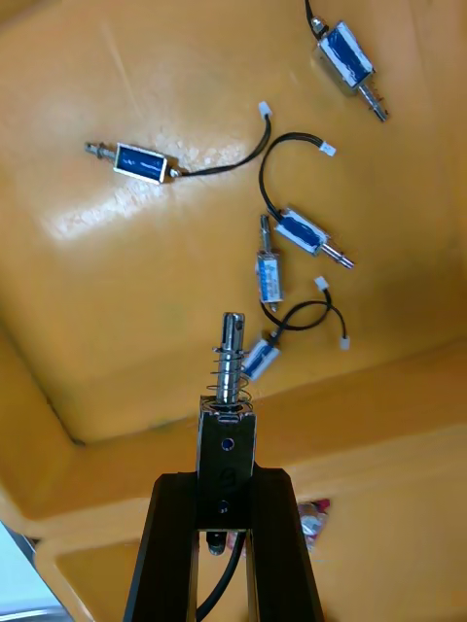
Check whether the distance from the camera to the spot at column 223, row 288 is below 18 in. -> Yes.
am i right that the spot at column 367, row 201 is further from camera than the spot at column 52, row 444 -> No.
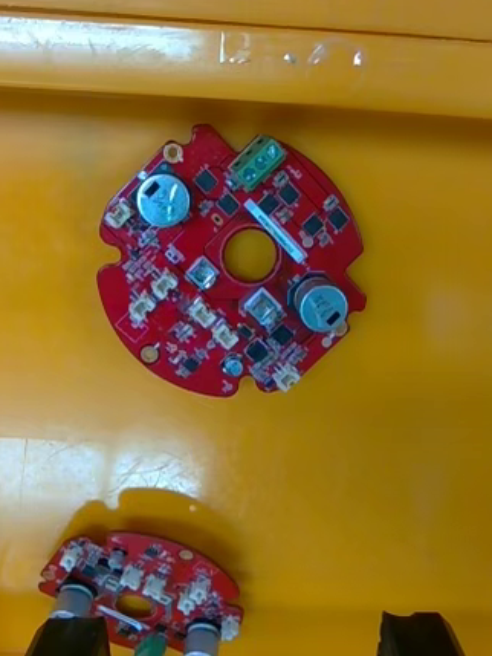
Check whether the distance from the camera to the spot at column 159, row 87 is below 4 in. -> No.
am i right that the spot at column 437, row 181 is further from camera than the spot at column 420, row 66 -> Yes.
